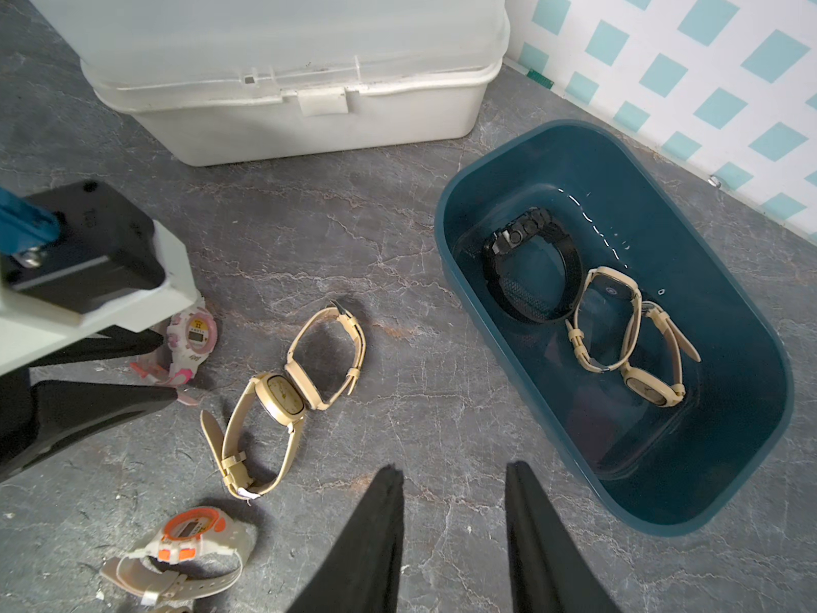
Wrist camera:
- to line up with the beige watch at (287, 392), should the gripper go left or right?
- left
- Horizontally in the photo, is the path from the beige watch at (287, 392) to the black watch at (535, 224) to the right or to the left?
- right
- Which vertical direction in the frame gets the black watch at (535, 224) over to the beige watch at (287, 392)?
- down
